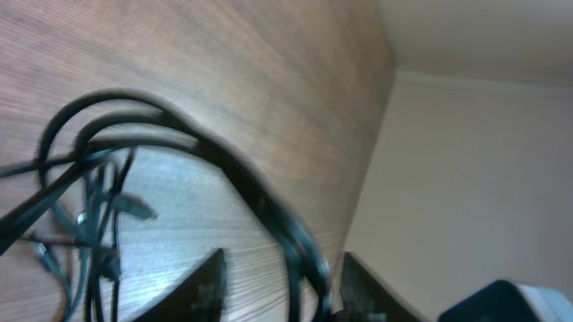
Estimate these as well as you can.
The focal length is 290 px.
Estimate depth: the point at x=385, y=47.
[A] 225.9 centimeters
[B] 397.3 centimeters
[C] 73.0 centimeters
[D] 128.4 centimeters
[C] 73.0 centimeters
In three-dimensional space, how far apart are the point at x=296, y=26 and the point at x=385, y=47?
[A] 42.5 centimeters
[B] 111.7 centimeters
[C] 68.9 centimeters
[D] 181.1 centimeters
[A] 42.5 centimeters
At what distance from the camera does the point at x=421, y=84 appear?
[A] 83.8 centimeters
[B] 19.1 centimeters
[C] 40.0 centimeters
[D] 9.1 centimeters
[A] 83.8 centimeters
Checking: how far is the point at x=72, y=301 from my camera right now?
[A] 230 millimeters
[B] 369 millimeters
[A] 230 millimeters
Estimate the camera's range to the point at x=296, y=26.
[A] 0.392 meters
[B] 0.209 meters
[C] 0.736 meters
[A] 0.392 meters
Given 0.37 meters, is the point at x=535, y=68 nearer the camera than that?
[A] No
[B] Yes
[A] No
